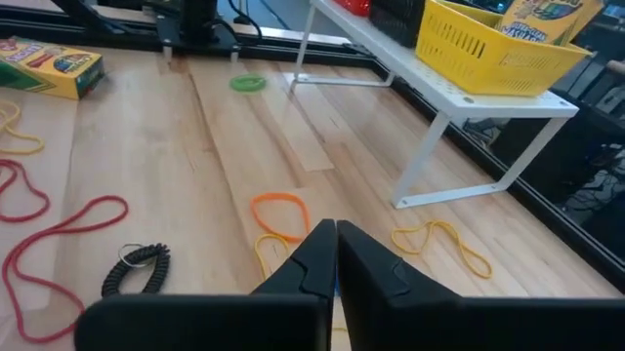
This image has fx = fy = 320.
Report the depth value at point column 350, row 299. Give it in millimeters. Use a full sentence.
The distance from the camera to point column 350, row 299 is 82 mm.

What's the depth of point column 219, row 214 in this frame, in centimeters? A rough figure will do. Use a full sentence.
The depth of point column 219, row 214 is 29 cm.

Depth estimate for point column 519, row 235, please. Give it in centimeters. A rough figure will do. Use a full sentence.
From the lens, point column 519, row 235 is about 39 cm away.

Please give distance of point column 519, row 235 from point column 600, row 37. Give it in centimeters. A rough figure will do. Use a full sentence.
The vector from point column 519, row 235 to point column 600, row 37 has a length of 293 cm.

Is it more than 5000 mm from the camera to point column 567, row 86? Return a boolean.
false

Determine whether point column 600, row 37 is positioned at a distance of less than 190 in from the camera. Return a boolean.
true

